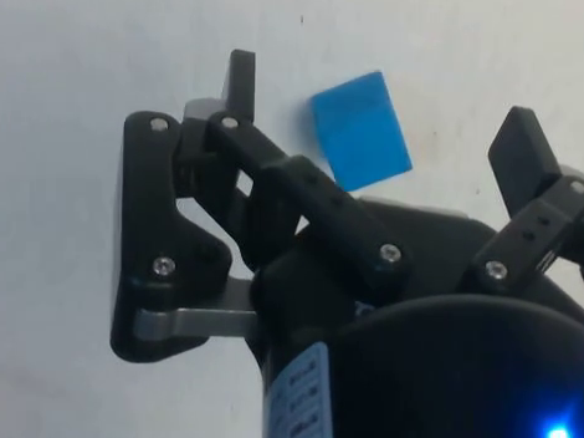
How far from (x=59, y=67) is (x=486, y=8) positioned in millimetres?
274

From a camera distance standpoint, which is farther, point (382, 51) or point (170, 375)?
point (170, 375)

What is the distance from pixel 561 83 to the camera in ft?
1.662

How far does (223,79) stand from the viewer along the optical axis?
0.495m

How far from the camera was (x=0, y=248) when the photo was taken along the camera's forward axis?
1.874ft

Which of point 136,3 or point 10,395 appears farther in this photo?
point 10,395

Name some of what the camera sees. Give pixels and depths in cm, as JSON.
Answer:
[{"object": "blue cube", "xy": [359, 131], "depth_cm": 46.2}, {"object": "white cloth", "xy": [75, 5], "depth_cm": 46.3}]

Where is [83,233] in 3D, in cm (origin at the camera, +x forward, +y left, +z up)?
(56.5, 15.6, -1.1)

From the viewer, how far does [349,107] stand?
18.59 inches

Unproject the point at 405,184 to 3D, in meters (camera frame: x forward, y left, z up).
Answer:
(0.549, -0.083, 0.025)

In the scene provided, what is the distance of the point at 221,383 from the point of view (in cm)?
66.7

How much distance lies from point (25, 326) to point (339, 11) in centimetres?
36.0

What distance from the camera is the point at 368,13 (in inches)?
18.60

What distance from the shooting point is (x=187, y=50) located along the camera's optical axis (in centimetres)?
48.3

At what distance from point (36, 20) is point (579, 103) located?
0.359 metres

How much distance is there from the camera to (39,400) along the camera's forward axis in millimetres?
671

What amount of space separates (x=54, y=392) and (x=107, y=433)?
0.069 meters
